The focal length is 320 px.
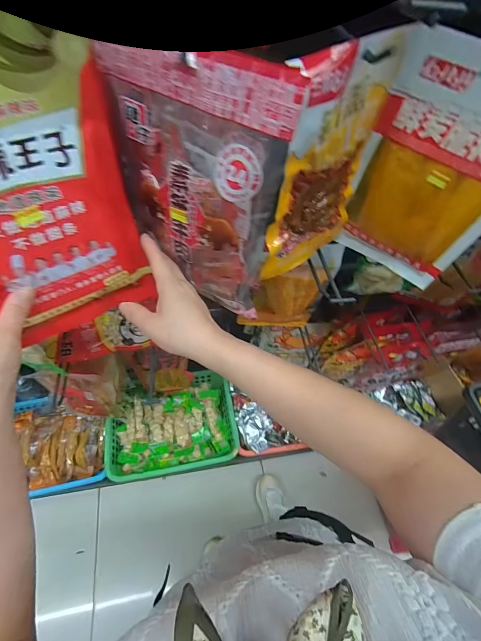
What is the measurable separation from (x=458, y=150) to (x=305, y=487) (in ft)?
3.48

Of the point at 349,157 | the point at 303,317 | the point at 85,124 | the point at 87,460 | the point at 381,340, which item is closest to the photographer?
the point at 85,124

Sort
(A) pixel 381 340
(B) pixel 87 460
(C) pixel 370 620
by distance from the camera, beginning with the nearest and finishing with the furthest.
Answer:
(C) pixel 370 620, (A) pixel 381 340, (B) pixel 87 460

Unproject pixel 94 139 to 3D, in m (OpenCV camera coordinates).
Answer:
(-0.131, -0.163, 0.284)

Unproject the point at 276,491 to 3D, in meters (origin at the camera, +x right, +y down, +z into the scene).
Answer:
(0.129, 0.612, 1.136)

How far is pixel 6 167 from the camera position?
0.26m

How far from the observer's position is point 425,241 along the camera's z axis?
0.43 metres

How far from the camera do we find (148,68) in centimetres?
25.3

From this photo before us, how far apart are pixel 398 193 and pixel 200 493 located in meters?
1.18

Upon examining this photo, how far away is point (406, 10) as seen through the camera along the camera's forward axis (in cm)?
55.1

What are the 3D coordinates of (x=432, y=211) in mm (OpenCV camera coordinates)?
(239, -135, 393)

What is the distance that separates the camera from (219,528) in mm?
1158

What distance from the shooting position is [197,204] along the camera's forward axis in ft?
0.97

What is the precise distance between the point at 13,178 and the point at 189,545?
4.154ft

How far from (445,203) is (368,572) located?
390 mm

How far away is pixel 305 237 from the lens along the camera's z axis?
411 millimetres

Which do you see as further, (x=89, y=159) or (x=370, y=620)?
(x=89, y=159)

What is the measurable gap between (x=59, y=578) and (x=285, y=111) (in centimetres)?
134.3

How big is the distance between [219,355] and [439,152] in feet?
1.08

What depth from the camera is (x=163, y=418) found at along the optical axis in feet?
3.40

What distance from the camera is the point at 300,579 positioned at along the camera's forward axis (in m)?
0.20

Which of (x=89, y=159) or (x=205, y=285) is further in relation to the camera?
(x=205, y=285)
